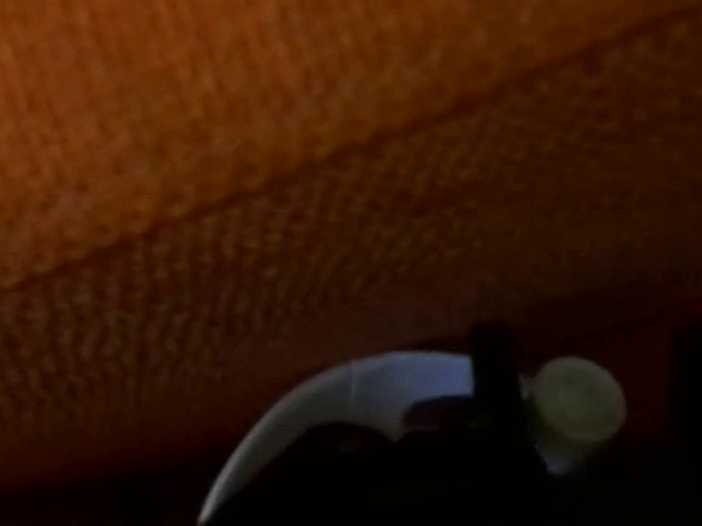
Q: Which is farther away in this picture, the marker near [577, 400] or pixel [592, 39]?
A: marker near [577, 400]
Q: Which is farther away in this picture, the white paper cup near [372, 384] or pixel [446, 203]?
A: white paper cup near [372, 384]
Q: Which is farther away in this picture, pixel [172, 234] or pixel [186, 413]?
A: pixel [186, 413]
Q: I want to know how far pixel [118, 76] is from the camera. [centimeters] Leave out the unit.
A: 9.0
Q: What distance separates pixel [73, 18] from the camera, in centimeters? Leave out the unit.
A: 9.2
Q: Checking: how far is pixel [186, 100] from my camera right now, in centimeters? Leave out the unit.
A: 8.9
